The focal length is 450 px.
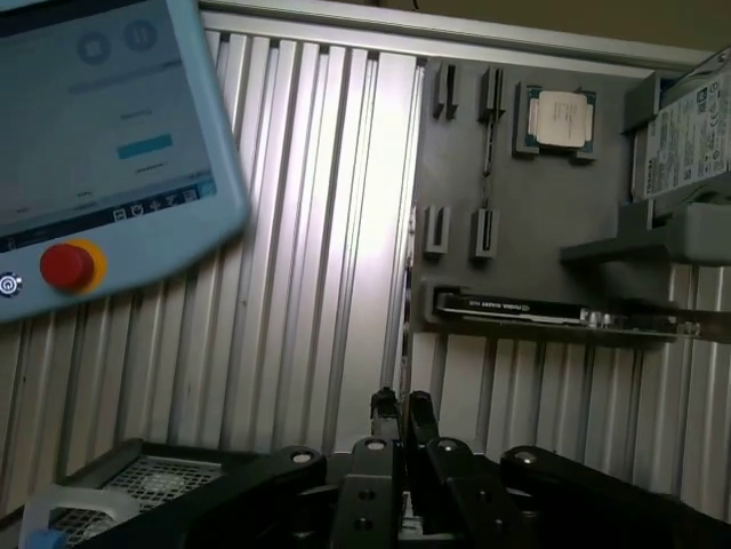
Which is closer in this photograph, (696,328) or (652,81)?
(696,328)

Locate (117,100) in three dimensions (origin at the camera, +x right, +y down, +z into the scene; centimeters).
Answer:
(-17.5, -12.7, 31.4)

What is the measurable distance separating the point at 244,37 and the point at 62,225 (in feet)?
0.651

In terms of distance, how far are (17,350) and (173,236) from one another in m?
0.159

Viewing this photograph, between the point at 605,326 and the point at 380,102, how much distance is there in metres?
0.232

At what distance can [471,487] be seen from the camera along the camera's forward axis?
0.290ft

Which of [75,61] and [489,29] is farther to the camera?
[489,29]

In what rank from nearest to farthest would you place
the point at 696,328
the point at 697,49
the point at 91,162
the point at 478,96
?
the point at 696,328 < the point at 91,162 < the point at 478,96 < the point at 697,49

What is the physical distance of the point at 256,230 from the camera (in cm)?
34.9

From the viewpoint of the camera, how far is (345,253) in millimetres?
352

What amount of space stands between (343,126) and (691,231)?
0.246m

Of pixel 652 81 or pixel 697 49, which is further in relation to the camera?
pixel 697 49

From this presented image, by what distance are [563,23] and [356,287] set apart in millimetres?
287

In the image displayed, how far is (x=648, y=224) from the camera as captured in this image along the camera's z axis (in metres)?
0.310

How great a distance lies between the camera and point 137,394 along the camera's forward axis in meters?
0.340

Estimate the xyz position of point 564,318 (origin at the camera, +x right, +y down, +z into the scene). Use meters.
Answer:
(0.121, 0.023, 0.270)

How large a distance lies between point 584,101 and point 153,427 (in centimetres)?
41.1

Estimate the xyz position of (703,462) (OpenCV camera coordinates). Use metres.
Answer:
(0.267, 0.144, 0.351)

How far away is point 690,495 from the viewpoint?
0.349 m

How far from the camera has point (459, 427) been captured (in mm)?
348

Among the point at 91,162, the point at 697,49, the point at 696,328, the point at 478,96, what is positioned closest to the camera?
the point at 696,328

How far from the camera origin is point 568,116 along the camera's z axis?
339 millimetres

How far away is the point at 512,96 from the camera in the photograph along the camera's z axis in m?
0.349
